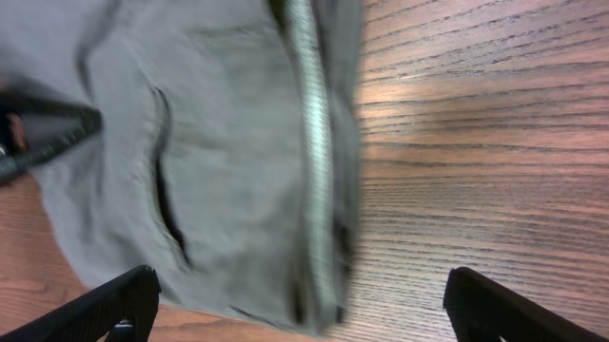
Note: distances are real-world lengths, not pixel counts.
**Could you work out the distance between the spot at pixel (46, 236) and the spot at pixel (62, 188)?**
3 in

**How far back from the lens is the spot at pixel (471, 189)?**
6 in

**How far is the spot at pixel (78, 237) from where the picture was taken?**
12 in

**Find the depth of the spot at pixel (578, 218).**
6 in

**The spot at pixel (62, 188) and the spot at pixel (22, 235): which is further from the camera?**
the spot at pixel (22, 235)

**Is the spot at pixel (46, 236) nearer to the point the photo was taken from than the spot at pixel (515, 256)? Answer yes or no.**
no

